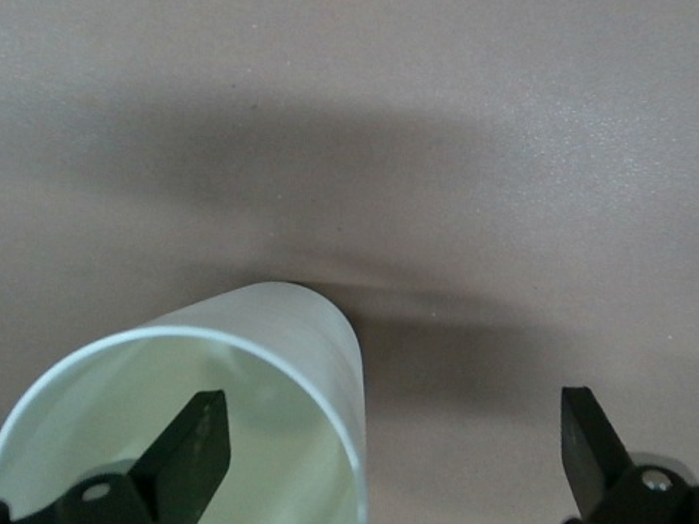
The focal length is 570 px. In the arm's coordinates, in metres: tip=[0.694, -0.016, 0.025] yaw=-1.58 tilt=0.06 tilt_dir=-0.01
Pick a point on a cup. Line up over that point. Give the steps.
Cup: pixel (273, 345)
Where the gripper would land: (393, 396)
Error right in the picture: about -0.021 m
Error up in the picture: about 0.032 m
Picture right, in the arm's axes = (cos(yaw), sin(yaw)) = (cos(-1.58), sin(-1.58)) = (-0.009, -1.000)
Picture up, in the arm's axes = (-sin(yaw), cos(yaw)) = (1.000, -0.009)
Move = error right * picture right + error up * picture up = -0.021 * (-0.009, -1.000) + 0.032 * (1.000, -0.009) = (0.032, 0.021) m
New position = tip + move = (0.694, -0.016) + (0.032, 0.021) = (0.726, 0.005) m
Distance to move = sqrt(0.032^2 + 0.021^2) = 0.038 m
Lined up to begin with (within 0.02 m)? 0.038 >= 0.02, so no
